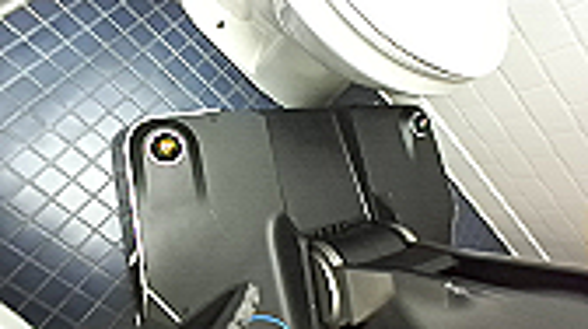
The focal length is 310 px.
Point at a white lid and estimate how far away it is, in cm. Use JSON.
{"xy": [449, 33], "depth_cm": 48.7}
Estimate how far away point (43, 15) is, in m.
0.65
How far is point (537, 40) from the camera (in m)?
0.81
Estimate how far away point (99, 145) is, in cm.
67.4
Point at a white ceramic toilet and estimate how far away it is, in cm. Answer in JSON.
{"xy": [411, 47], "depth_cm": 45.5}
